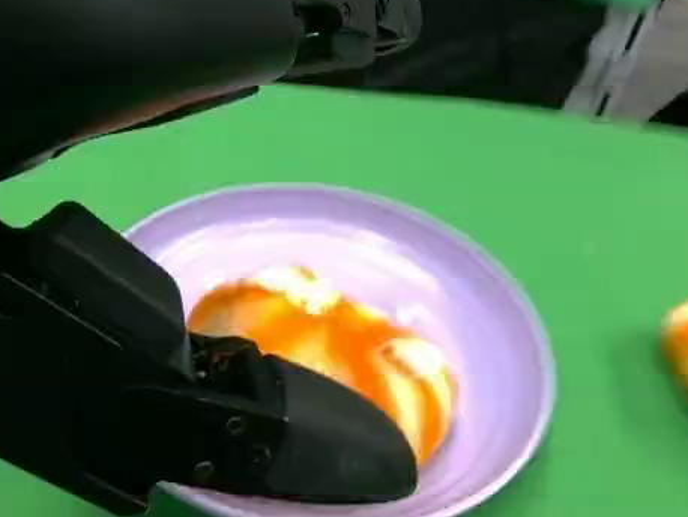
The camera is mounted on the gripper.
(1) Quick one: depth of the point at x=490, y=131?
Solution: ~19.8 inches
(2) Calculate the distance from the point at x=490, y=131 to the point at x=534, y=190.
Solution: ~3.9 inches
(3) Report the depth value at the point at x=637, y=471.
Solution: ~9.5 inches
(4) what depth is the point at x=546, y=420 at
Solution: ~8.7 inches
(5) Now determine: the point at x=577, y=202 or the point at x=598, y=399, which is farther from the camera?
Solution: The point at x=577, y=202
